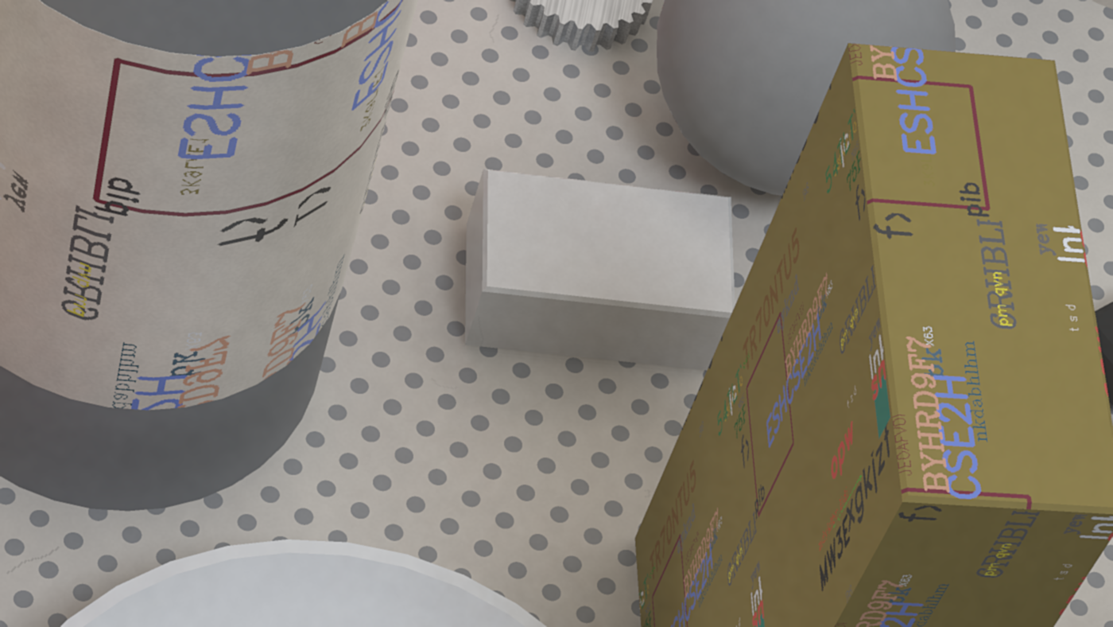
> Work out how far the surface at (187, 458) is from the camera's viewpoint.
28.3 inches
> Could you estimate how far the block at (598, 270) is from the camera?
29.9 inches
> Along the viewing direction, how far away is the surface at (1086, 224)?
32.3 inches
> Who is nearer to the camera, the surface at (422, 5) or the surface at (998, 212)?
The surface at (998, 212)
